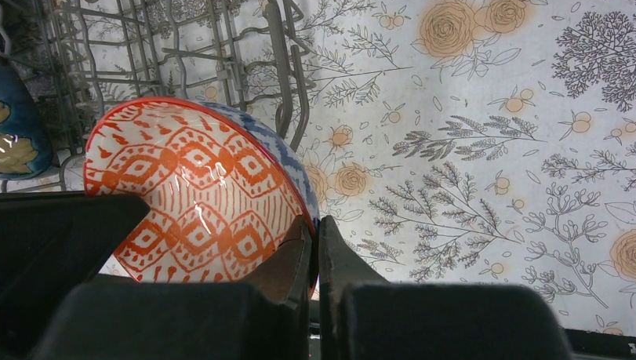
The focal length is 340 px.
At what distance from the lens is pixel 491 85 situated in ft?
0.848

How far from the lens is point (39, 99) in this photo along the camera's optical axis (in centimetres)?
38.0

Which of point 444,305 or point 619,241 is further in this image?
point 619,241

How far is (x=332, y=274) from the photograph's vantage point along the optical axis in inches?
3.23

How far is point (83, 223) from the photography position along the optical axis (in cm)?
15.3

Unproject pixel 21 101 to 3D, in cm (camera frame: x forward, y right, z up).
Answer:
(28.9, -25.5, 6.8)

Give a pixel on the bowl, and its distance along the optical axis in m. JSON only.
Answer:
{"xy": [194, 194], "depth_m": 0.187}

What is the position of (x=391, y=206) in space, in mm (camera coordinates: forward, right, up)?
(290, 63, -23)

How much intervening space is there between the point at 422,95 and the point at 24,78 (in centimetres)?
43.5

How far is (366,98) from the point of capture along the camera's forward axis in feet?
0.933

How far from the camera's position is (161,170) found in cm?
17.4

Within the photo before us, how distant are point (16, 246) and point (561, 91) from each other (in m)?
0.332

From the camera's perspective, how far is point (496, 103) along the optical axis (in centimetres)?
25.9

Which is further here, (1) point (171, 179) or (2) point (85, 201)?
(1) point (171, 179)

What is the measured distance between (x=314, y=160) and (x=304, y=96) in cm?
5.6

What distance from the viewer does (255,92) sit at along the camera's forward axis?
31.0cm

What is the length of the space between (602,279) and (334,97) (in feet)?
0.825
